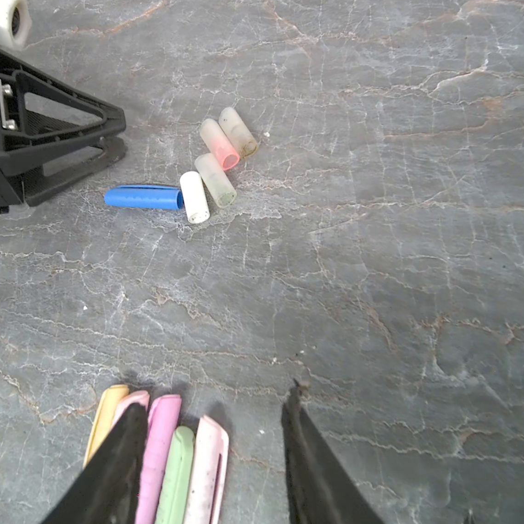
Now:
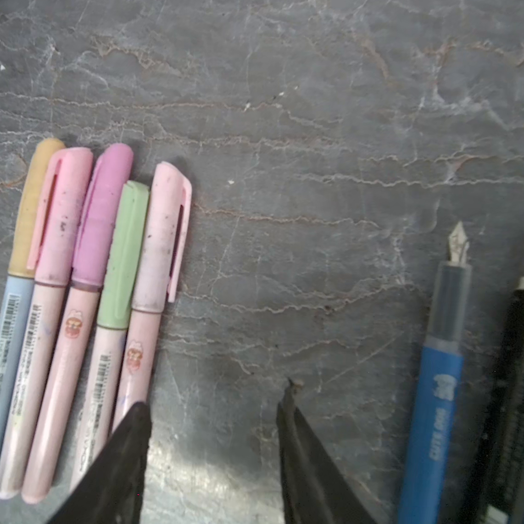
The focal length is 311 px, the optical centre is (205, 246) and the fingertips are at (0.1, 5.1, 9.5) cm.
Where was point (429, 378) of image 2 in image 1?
out of view
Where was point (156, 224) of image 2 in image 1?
[199, 480]
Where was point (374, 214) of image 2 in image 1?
[390, 480]
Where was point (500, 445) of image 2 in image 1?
out of view
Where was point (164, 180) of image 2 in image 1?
[206, 437]
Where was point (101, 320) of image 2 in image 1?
out of view
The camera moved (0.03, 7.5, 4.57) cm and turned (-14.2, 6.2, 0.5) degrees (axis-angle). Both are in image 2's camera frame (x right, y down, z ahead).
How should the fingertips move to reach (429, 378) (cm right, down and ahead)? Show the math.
In image 1: out of view, so can't triangulate
Estimated depth ≈ 11.1 cm
Right of the camera ≈ 8.0 cm
Down from the camera ≈ 4.4 cm
Offset = (right, down, depth) − fingertips = (8.0, 4.4, 11.1) − (0.1, 5.1, 9.5) = (7.9, -0.7, 1.6) cm
Between the fingers? no
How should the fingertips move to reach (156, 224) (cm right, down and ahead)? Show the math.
In image 1: (199, 480)
Lens distortion: small, but non-square pixels can throw off triangulation
Estimated depth ≈ 12.8 cm
Right of the camera = (x − centre x) × depth ÷ focal length = (156 − 205) × 12.8 ÷ 311 = -2.0 cm
Down from the camera = (y − centre y) × depth ÷ focal length = (224 − 246) × 12.8 ÷ 311 = -0.9 cm
Offset = (right, down, depth) − fingertips = (-2.0, -0.9, 12.8) − (0.1, 5.1, 9.5) = (-2.1, -6.0, 3.3) cm
Between the fingers? no
